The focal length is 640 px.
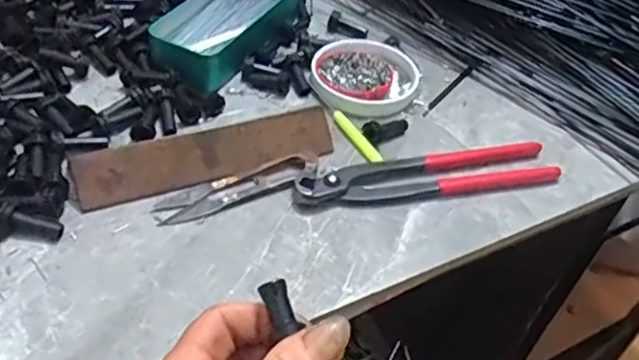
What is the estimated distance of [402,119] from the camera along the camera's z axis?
521mm

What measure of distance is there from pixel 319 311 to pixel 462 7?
36.7 cm

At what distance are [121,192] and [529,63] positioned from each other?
37.9 centimetres

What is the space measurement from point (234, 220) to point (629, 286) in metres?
1.284

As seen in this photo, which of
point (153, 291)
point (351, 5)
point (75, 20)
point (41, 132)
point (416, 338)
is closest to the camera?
point (153, 291)

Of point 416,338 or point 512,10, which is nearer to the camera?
point 512,10

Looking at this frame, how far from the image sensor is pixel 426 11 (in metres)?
0.618

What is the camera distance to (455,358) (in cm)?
102.7

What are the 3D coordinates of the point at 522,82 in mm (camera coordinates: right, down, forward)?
(179, -86, 567)

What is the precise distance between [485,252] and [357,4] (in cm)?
32.2

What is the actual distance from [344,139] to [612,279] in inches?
46.70

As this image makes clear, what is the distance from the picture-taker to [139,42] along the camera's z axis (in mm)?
530

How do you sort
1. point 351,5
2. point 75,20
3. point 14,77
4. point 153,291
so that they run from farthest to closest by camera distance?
point 351,5 → point 75,20 → point 14,77 → point 153,291

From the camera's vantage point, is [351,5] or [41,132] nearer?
[41,132]

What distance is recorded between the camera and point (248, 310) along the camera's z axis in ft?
0.956

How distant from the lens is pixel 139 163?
43.4 centimetres

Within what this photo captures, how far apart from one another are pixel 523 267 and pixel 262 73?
0.438m

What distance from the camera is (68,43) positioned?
0.537 m

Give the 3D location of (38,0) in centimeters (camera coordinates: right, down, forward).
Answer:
(-25.7, -16.4, 58.8)

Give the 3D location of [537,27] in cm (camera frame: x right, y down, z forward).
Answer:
(20.4, -14.3, 60.2)

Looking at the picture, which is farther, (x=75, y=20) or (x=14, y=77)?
(x=75, y=20)

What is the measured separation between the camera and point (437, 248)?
16.85 inches

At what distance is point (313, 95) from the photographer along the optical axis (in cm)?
53.1
